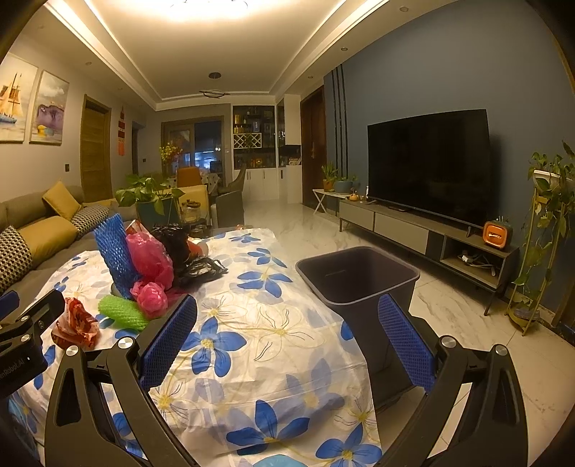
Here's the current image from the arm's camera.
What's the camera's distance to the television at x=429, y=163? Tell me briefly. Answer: The camera depth at the television at x=429, y=163 is 1.40 m.
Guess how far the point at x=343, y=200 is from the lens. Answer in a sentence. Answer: The distance between the camera and the point at x=343, y=200 comes out to 2.38 m.
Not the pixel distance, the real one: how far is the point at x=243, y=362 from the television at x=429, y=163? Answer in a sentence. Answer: Between the point at x=243, y=362 and the television at x=429, y=163, the distance is 1.78 m.
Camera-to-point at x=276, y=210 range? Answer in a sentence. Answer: Looking through the camera, the point at x=276, y=210 is about 3.89 m away.
